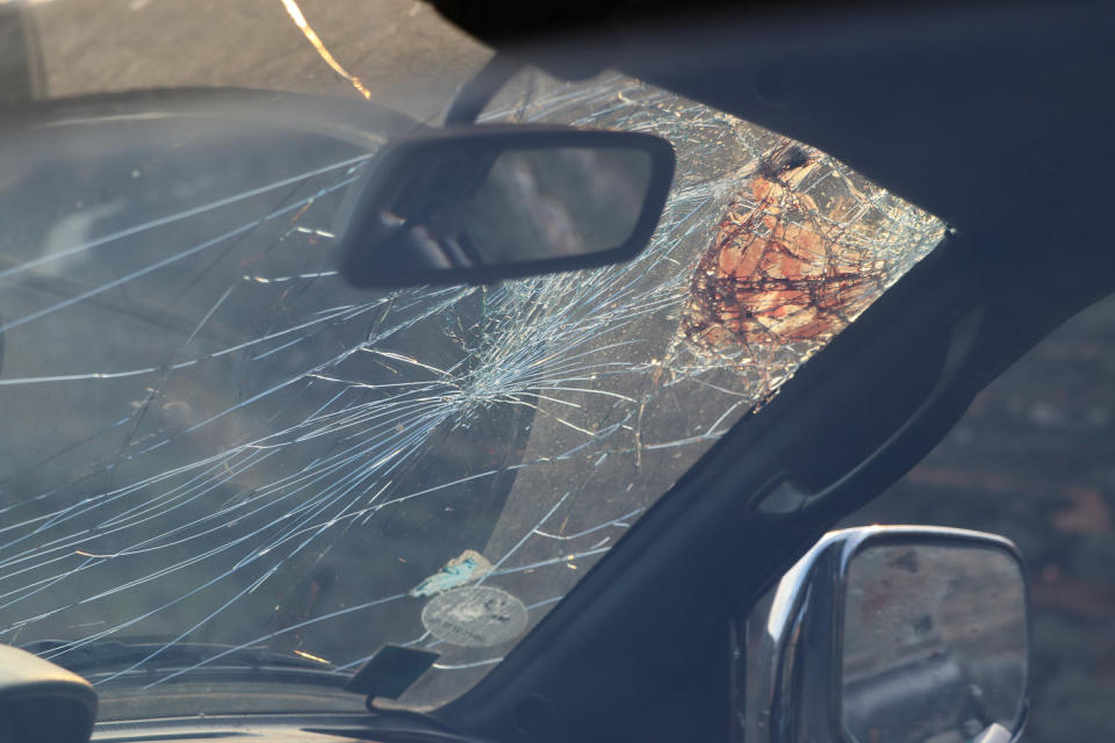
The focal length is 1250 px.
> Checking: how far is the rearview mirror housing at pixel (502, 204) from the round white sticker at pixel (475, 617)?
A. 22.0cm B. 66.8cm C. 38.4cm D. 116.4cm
C. 38.4cm
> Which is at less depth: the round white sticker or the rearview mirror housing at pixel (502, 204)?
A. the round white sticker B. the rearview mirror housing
B. the rearview mirror housing
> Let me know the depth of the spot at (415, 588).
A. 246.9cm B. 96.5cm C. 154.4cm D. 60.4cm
B. 96.5cm
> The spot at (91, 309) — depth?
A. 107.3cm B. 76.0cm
B. 76.0cm
